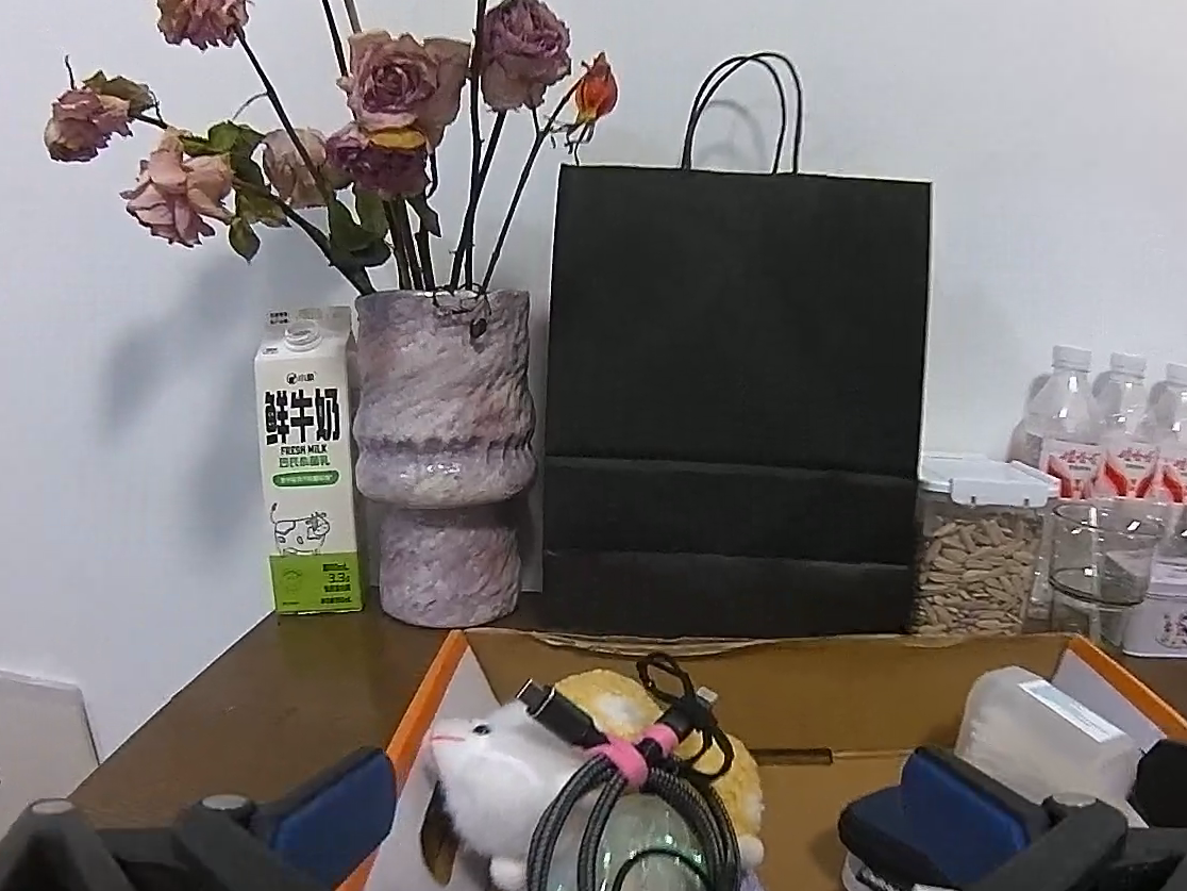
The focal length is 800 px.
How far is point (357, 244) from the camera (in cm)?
48.6
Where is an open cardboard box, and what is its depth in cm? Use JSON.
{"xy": [828, 687], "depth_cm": 39.8}
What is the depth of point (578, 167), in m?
0.49
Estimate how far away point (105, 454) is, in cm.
65.8
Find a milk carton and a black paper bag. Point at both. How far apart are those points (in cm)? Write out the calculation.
Milk carton: at (308, 468), depth: about 55.5 cm
Black paper bag: at (737, 399), depth: about 52.0 cm
Difference across the image: about 31.6 cm
Depth difference = 55.5 - 52.0 = 3.5 cm
Distance = sqrt(difference across the image^2 + depth difference^2) = sqrt(31.6^2 + 3.5^2) = 31.8 cm
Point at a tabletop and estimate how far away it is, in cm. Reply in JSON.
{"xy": [253, 697], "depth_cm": 45.0}
